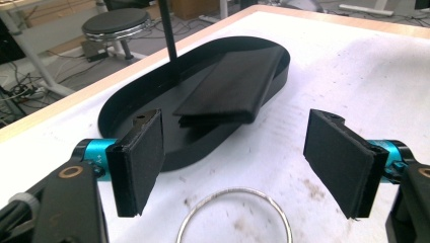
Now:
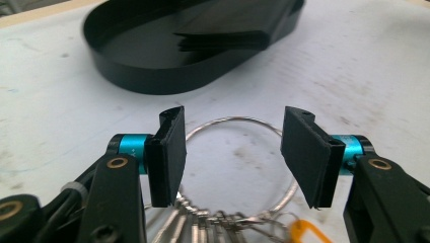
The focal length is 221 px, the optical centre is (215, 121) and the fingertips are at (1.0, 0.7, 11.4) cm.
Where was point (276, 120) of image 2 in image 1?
[272, 186]
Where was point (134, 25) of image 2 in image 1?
[142, 104]
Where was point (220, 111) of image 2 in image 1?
[220, 183]
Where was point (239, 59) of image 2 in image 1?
[233, 127]
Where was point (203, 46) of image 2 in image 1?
[199, 122]
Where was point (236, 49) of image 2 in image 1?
[227, 123]
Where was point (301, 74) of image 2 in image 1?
[294, 131]
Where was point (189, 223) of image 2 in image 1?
out of view
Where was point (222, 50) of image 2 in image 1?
[215, 125]
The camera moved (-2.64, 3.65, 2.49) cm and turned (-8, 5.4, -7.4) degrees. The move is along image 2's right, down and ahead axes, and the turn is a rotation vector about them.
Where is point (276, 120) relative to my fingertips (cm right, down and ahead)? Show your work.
Same point in image 1: (272, 186)
Lens distortion: small
Corrected for the turn = (272, 186) rotated by (8, -5.4, 7.4) degrees = (242, 158)
Disparity in y = 158 - 120 = 38 px
Pixels from centre = 158 - 121 = 37 px
Depth = (focal length * move down - pixels from centre * move ahead) / disparity = (221 * 3.65 - 37 * 2.49) / 38 = (806.65 - 92.13) / 38 = 714.52 / 38 = 18.8 cm
Right of the camera = (x - centre x) * depth / focal length = (276 - 215) * 18.8 / 221 = 5.2 cm
Down from the camera = (y - centre y) * depth / focal length = (120 - 121) * 18.8 / 221 = -0.1 cm
From the fingertips = (right, down, depth) - fingertips = (5.2, -0.1, 18.8) - (1.0, 0.7, 11.4) = (4.2, -0.8, 7.4) cm
Would closing now pinch that exact spot? no
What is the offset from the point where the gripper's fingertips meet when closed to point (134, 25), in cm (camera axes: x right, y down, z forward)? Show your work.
Same point in image 1: (142, 104)
Lens distortion: small
Corrected for the turn = (142, 104) rotated by (8, -5.4, 7.4) degrees = (121, 60)
Disparity in y = 60 - 25 = 35 px
Pixels from centre = 60 - 121 = -61 px
Depth = (focal length * move down - pixels from centre * move ahead) / disparity = (221 * 3.65 - (-61) * 2.49) / 35 = (806.65 - (-151.89)) / 35 = 958.54 / 35 = 27.4 cm
Right of the camera = (x - centre x) * depth / focal length = (134 - 215) * 27.4 / 221 = -10.0 cm
Down from the camera = (y - centre y) * depth / focal length = (25 - 121) * 27.4 / 221 = -11.9 cm
From the fingertips = (right, down, depth) - fingertips = (-10.0, -11.9, 27.4) - (1.0, 0.7, 11.4) = (-11.0, -12.6, 16.0) cm
Would closing now pinch that exact spot? no
